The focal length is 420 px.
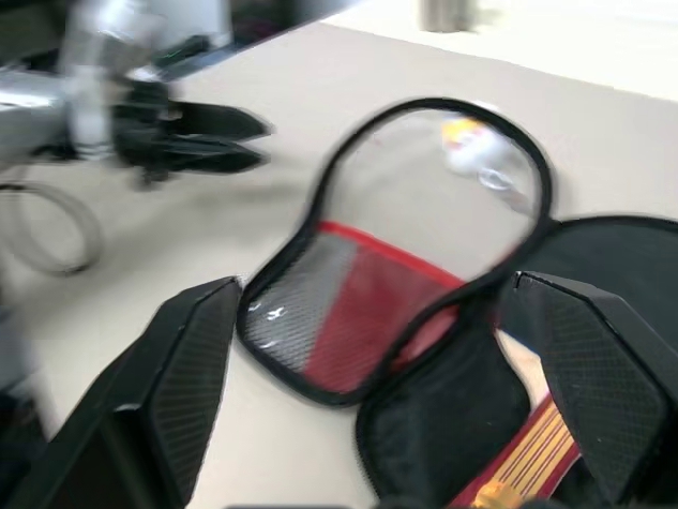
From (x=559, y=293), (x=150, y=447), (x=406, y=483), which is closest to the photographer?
(x=150, y=447)

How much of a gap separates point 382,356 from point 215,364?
170 millimetres

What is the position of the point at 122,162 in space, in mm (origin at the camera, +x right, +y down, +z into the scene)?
(-163, -69, 314)

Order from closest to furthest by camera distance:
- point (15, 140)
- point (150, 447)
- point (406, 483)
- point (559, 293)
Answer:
point (150, 447) < point (559, 293) < point (406, 483) < point (15, 140)

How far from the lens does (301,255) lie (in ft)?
1.034

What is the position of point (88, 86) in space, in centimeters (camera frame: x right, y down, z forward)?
(-17.2, -11.6, 28.5)

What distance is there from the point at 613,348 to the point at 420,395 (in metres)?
0.168

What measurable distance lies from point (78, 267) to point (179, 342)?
1.132 feet

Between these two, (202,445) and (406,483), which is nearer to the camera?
(202,445)

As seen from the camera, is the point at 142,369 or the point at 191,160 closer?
the point at 142,369

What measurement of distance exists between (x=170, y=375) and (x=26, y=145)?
1.008ft

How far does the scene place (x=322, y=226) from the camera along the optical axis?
334mm

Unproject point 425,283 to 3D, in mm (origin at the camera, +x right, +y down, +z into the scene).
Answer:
(57, 19, 279)

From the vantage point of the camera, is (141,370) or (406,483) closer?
(141,370)

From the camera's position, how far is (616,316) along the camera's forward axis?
74mm

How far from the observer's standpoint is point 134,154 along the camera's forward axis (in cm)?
30.9

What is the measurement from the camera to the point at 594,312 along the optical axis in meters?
0.076

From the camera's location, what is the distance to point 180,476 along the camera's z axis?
67 millimetres

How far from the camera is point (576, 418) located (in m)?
0.081

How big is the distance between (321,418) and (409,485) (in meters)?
0.061

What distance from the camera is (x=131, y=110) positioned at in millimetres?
303

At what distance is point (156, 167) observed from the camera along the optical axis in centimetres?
31.9

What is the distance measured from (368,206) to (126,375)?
0.977ft
